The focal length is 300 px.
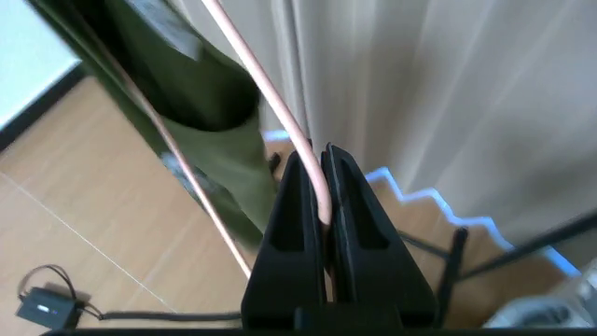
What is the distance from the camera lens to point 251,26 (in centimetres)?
69.6

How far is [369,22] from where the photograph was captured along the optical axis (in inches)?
24.50

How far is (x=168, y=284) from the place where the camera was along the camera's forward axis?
1.066 metres

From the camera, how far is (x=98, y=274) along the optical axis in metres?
1.112

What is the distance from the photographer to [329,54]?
701 mm

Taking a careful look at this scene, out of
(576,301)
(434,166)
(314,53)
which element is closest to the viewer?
(576,301)

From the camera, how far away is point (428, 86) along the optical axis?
0.704 metres

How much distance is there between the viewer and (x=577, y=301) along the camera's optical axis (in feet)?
1.682

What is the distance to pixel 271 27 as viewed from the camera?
715mm

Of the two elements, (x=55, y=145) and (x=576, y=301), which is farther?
(x=55, y=145)

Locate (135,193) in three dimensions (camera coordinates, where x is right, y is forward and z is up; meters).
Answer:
(-0.657, 1.233, -0.095)

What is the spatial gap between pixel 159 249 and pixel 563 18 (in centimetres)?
123.8

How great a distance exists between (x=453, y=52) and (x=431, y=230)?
24.42 inches

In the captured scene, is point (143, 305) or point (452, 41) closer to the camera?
point (452, 41)

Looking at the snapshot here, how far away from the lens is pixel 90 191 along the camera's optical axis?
1.266 meters

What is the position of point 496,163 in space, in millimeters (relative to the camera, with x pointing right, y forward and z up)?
(517, 785, 17)

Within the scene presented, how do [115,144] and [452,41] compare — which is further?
[115,144]

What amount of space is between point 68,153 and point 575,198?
1.825 m

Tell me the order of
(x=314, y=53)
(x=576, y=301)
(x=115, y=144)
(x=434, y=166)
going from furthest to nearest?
(x=115, y=144), (x=434, y=166), (x=314, y=53), (x=576, y=301)

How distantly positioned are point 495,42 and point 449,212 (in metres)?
0.654

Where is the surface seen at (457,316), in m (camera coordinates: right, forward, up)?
(0.487, 0.921, -0.445)

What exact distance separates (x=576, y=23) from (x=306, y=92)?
582 mm

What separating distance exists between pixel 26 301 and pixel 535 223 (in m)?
1.645
